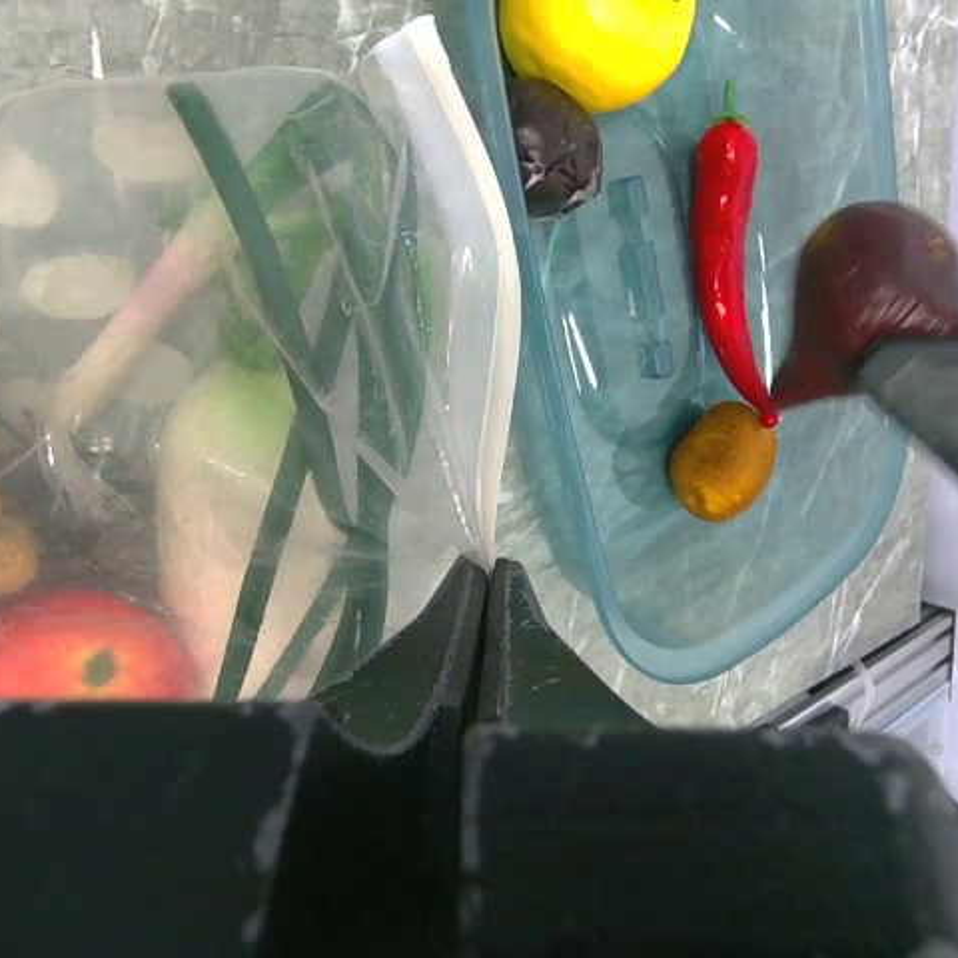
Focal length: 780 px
Q: Which side edge, right or left, would the red chili near 731,148 leave the frame through if it took the shortest horizontal path out?
A: right
Q: Which word, right or left, makes 'the red chili near 731,148 is not to the ___ of the gripper' true from the camera's view?
A: left
